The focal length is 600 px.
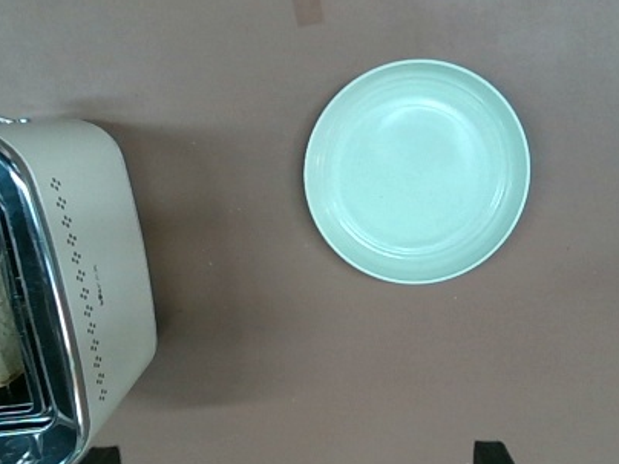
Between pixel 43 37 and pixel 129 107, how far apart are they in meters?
0.095

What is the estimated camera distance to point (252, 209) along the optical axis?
559 millimetres

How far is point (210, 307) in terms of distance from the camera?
0.583 meters

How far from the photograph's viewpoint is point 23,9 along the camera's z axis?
53.3 centimetres

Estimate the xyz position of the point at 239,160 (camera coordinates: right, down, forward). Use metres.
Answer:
(-0.063, -0.066, 0.550)

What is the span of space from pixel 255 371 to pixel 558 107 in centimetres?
38.1

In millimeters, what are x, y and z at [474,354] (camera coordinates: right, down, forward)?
(163, 121, 577)

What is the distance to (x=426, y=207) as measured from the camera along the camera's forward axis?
540 mm

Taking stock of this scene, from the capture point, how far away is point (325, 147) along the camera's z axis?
20.77 inches

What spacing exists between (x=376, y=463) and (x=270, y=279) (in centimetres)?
22.4

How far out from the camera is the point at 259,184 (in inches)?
21.81

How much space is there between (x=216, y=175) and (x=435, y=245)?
21.3 centimetres

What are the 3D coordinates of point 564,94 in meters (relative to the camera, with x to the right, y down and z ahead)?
(0.228, -0.123, 0.519)

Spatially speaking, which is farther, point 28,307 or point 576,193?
point 576,193

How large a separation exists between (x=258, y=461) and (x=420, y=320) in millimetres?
226

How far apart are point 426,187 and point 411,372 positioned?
18.7 cm

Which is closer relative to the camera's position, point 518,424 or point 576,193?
point 576,193

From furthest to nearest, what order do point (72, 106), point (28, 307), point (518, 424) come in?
point (518, 424) > point (72, 106) > point (28, 307)

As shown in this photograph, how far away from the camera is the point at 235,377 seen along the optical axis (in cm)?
59.8

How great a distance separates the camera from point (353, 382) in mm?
591

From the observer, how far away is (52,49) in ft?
1.768

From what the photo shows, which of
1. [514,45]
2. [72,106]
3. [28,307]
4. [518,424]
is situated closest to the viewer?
[28,307]

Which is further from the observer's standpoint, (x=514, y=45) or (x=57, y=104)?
(x=57, y=104)
